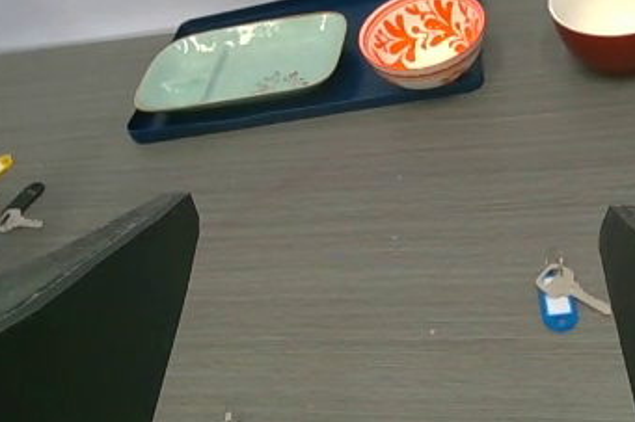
**Range to the blue-tagged key at pixel (557, 303)?**
It's 471 mm away.

**Measure the sideways offset of the blue-tagged key at pixel (557, 303) from the jaws.**
Best guess: 100 mm right.

